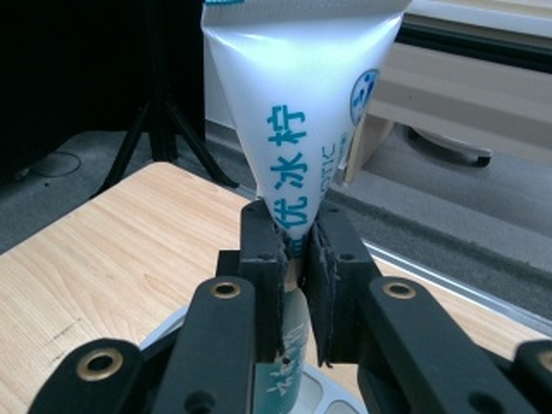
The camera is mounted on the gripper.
> If I'm looking through this camera, how far away is the flat pouch at [302, 104] (cm)? Roughly is fine.
~7 centimetres
> Depth to the spot at [380, 333], please. Answer in cm. Roughly is fine.
~7 centimetres
> Distance of the spot at [514, 261] relative to the flat pouch at [302, 104] (cm)? Roughly is fine.
~149 centimetres
> Which one is closer up, the spot at [514, 261] or the spot at [352, 43]?
the spot at [352, 43]
> i need the depth for the spot at [106, 45]
Answer in cm. Roughly is fine.
~151 centimetres
> How far does the spot at [547, 81] lie from the point of view of this shot (cm)? Roughly is fine.
~109 centimetres
> camera to the spot at [114, 257] distance pls
Answer in cm. Roughly is fine.
~44 centimetres
> What's the z-distance of the spot at [533, 242] from the camera (cm)? Roughly is fine.
~139 centimetres
